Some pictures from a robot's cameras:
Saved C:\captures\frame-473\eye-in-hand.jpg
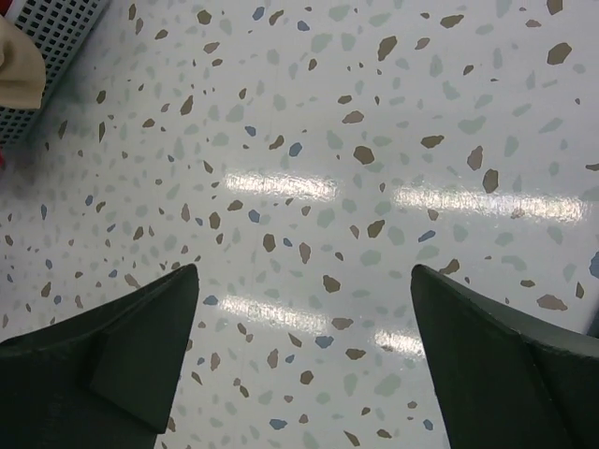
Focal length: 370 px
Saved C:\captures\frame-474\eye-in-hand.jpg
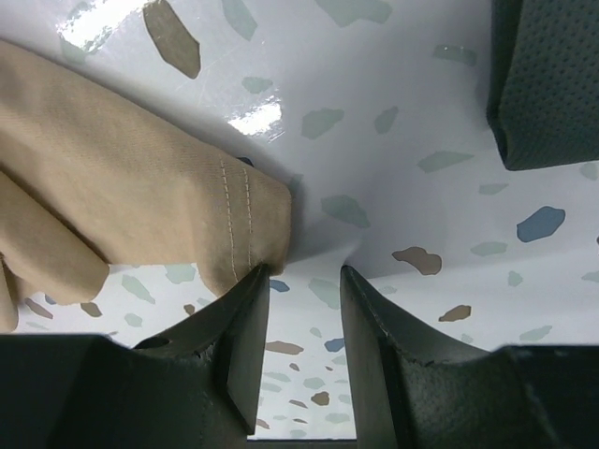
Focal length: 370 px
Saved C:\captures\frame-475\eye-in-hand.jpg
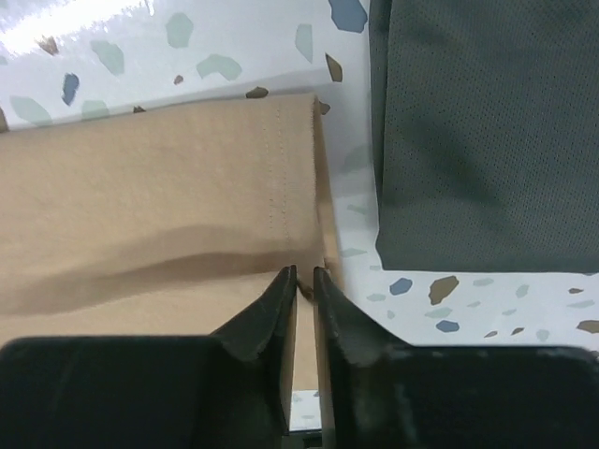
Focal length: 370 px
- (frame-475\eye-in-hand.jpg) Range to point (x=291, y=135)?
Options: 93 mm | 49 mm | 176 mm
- 176 mm
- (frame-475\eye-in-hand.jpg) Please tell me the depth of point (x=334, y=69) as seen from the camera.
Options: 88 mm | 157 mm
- 157 mm
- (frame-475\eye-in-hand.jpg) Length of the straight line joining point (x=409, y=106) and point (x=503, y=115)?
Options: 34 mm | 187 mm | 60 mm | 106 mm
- 34 mm
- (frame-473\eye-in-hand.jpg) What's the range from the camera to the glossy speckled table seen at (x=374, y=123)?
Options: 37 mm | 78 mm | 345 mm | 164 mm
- 345 mm
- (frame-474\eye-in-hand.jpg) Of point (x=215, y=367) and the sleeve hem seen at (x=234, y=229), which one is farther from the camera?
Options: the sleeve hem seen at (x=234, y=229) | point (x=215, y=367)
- the sleeve hem seen at (x=234, y=229)
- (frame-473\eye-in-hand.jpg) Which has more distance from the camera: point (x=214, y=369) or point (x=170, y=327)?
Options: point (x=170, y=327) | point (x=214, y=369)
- point (x=214, y=369)
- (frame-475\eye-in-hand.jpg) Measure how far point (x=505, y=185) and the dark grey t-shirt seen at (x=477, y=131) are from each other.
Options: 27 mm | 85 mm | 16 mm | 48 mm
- 27 mm
